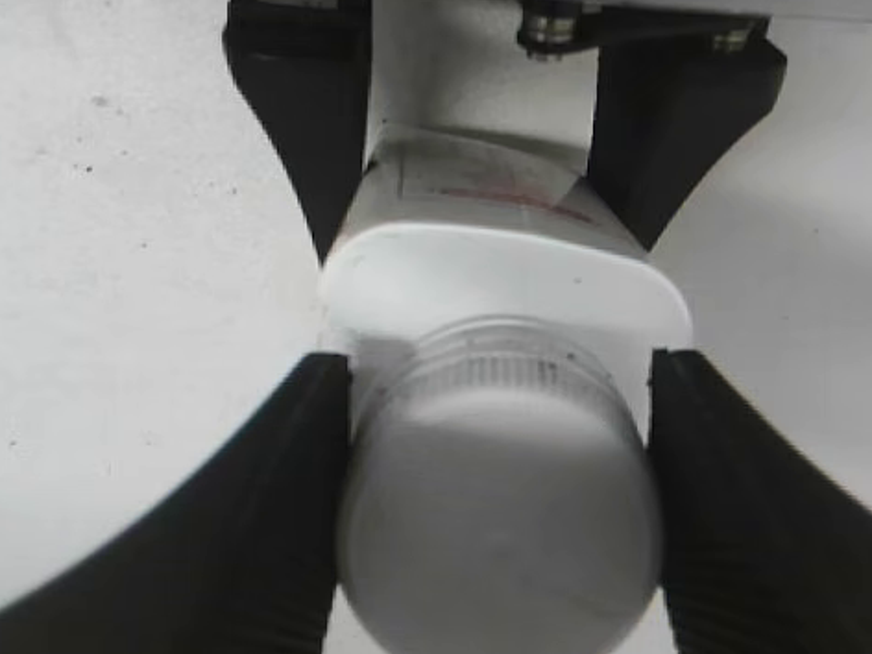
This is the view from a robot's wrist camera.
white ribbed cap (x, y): [497, 534]
